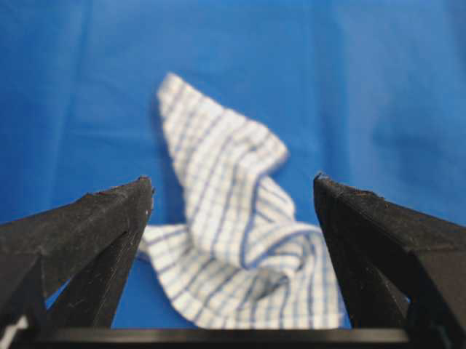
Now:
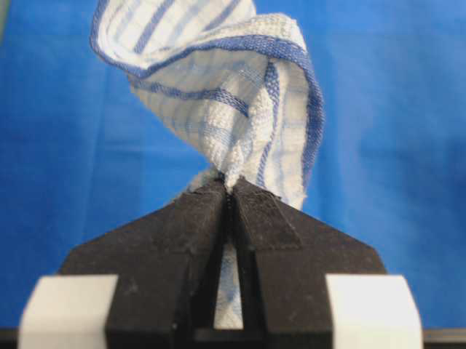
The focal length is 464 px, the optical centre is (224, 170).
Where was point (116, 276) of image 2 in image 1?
on the gripper
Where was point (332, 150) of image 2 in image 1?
[342, 131]
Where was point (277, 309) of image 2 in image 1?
on the gripper
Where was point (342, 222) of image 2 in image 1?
hidden
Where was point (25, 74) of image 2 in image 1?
out of view
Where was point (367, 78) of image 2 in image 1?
[382, 48]
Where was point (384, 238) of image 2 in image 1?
hidden
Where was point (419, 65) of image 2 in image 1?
[442, 34]
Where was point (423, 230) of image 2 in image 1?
hidden
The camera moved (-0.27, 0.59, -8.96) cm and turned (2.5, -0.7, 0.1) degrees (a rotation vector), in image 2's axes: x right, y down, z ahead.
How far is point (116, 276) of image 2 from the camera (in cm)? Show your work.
In image 1: it moves with the camera, so can't triangulate
Depth by eye ≈ 8.4 cm
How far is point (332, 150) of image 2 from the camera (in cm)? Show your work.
In image 1: (342, 131)
Lens distortion: small
Without the rotation = (342, 131) rotated by (-2.5, 0.7, -0.1) degrees = (348, 151)
Shift in x = 348 - 332 = 16 px
Pixels from centre = 348 - 224 = 124 px
Depth = (focal length · move right - pixels from centre · move ahead) / shift = (464 · (-0.27) - 124 · (-8.96)) / 16 = (-125.28 - (-1111.04)) / 16 = 985.76 / 16 = 61.6 cm
